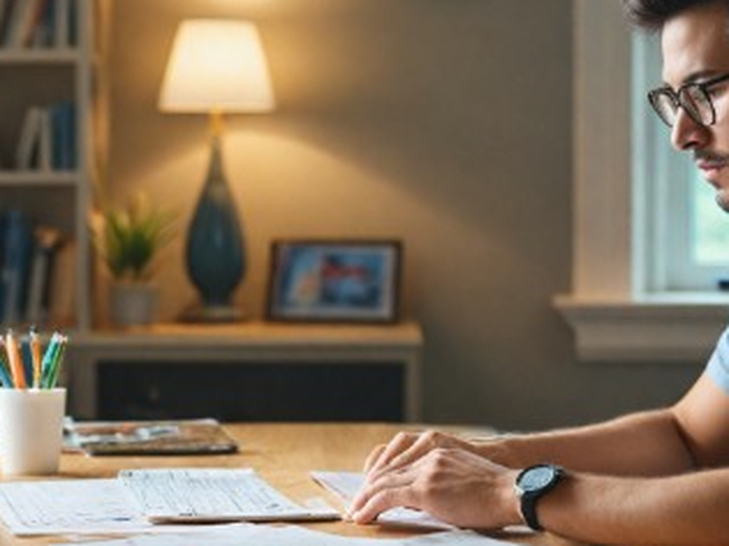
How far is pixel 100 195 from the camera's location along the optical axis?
398 centimetres

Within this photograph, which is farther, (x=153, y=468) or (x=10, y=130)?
(x=10, y=130)

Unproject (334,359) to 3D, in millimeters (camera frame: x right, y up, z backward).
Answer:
(-58, -168, -3709)

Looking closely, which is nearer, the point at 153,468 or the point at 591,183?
the point at 153,468

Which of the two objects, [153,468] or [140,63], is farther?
[140,63]

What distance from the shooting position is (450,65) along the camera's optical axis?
4.06m

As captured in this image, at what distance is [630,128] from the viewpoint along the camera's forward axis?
4.03 m

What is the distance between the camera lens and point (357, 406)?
12.1 feet

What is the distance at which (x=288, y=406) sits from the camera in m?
3.70

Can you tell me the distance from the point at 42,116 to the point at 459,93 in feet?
2.88

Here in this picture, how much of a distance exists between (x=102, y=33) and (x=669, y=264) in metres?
1.31

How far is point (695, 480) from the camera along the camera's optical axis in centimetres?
162

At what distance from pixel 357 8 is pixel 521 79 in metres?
0.38

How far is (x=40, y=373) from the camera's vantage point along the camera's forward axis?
6.69 ft

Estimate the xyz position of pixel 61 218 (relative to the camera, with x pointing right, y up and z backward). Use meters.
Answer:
(-0.65, 0.12, -4.10)

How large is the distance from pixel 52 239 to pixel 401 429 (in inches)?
67.8

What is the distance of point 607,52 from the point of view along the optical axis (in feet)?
13.2

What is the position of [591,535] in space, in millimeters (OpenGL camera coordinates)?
(191, -221, -1614)

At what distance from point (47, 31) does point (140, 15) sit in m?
0.25

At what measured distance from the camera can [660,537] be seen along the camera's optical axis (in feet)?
5.23

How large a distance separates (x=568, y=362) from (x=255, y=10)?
3.30ft
